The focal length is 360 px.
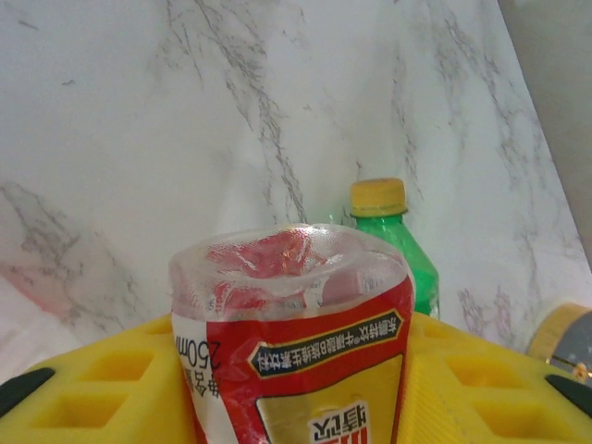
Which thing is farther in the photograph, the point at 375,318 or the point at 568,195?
the point at 568,195

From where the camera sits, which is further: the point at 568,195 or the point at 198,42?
the point at 568,195

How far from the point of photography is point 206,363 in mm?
69

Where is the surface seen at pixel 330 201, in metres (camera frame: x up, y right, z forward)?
(0.012, 0.023, 0.228)

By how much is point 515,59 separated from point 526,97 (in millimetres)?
35

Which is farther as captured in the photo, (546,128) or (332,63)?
(546,128)

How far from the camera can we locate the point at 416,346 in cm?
7.4

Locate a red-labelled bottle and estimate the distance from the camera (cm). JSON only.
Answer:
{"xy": [296, 343], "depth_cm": 6.7}

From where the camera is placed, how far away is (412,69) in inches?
9.72

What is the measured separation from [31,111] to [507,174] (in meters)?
0.338

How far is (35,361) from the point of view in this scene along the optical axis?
0.530 ft

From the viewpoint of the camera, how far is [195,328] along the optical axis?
6.9 cm

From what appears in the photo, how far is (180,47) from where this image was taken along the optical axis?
17.4 cm

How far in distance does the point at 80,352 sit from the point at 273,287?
4.1 centimetres

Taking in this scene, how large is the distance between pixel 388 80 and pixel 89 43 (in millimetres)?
173

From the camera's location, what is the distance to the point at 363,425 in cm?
7.5

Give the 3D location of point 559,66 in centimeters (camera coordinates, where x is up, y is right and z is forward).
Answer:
(13.2, 22.6, 30.6)

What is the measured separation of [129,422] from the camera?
5.3 centimetres
